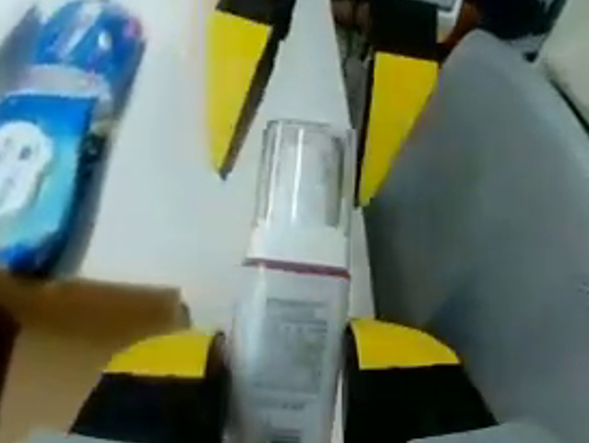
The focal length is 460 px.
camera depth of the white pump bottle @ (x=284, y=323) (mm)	109
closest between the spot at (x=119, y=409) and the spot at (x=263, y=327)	spot at (x=119, y=409)
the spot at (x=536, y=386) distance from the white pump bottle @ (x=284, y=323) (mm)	211
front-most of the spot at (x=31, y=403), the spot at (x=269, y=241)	spot at (x=269, y=241)
